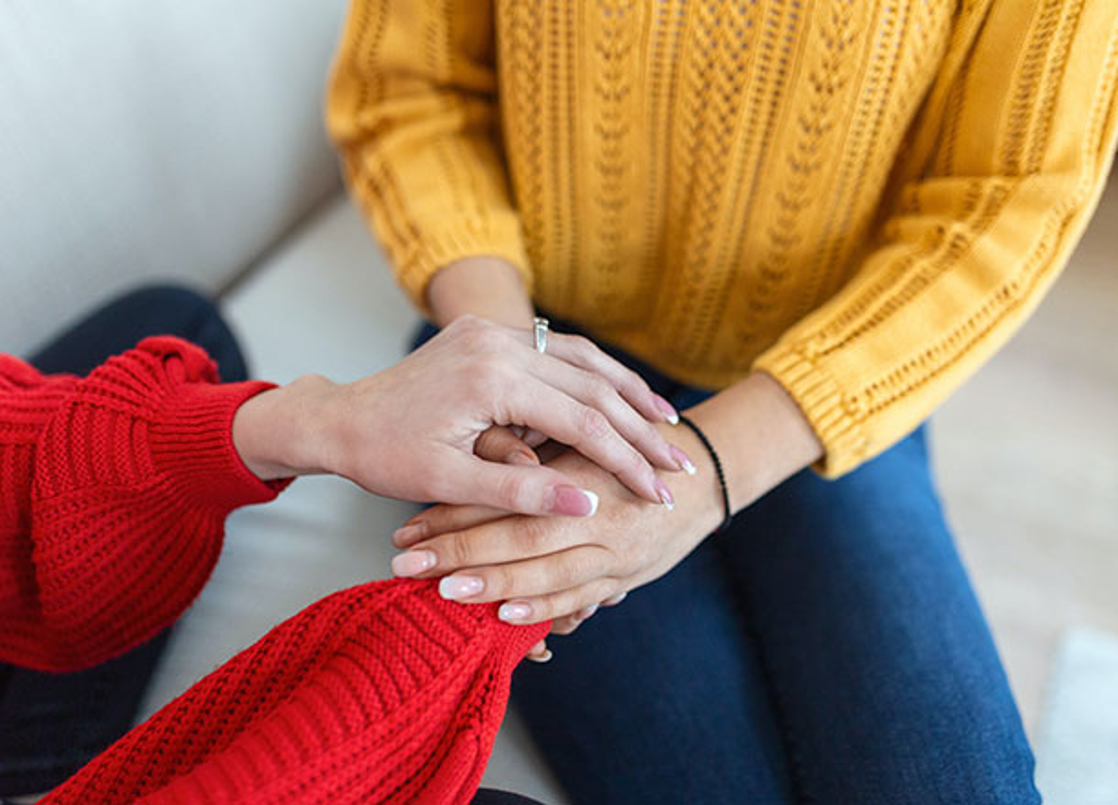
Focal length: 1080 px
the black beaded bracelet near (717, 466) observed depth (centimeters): 57
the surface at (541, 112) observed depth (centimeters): 63
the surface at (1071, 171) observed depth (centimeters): 55
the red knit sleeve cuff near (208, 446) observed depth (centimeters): 52
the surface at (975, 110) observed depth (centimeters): 57
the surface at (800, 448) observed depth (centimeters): 57
